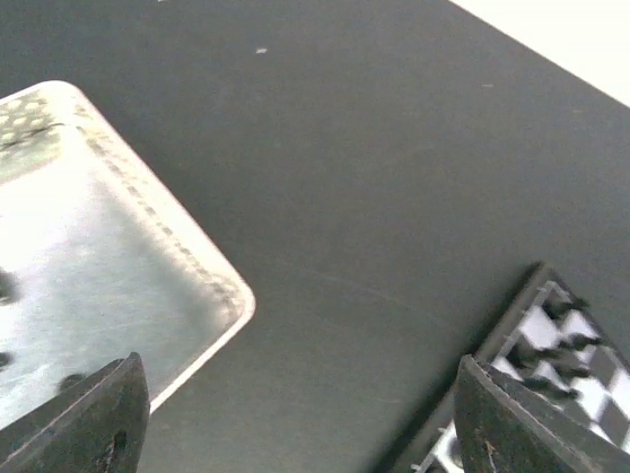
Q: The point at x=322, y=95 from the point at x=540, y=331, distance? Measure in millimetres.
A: ~265 mm
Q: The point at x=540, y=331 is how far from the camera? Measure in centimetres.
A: ~36.5 cm
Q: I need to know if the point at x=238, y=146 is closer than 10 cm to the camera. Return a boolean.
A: false
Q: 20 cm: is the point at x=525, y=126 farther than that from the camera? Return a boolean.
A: true
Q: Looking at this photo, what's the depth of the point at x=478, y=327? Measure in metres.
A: ~0.361 m
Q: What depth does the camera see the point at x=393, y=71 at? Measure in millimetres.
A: ~421 mm
